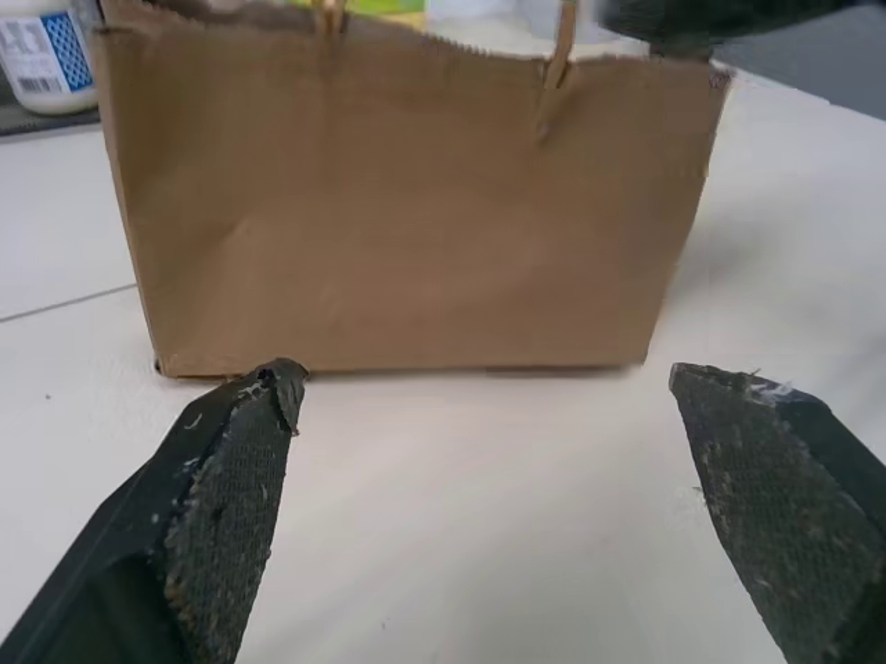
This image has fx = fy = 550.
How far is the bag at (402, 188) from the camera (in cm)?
18.0
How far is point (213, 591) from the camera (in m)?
0.066
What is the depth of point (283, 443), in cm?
9.4
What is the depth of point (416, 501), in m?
0.198
